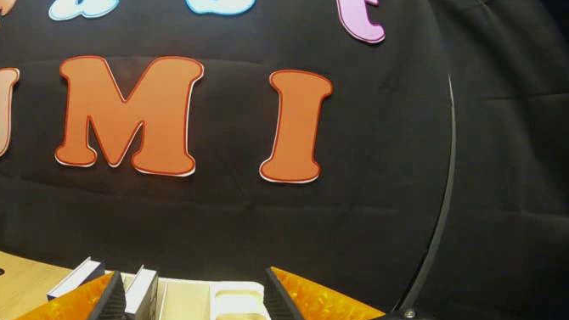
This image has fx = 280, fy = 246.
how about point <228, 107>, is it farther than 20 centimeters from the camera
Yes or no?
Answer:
Yes
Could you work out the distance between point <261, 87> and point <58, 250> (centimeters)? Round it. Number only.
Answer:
77
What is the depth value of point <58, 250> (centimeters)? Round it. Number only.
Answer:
54
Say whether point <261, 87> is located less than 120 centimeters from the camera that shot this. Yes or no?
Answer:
Yes
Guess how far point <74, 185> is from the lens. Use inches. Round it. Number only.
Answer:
21
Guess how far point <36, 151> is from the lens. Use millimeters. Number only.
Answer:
479
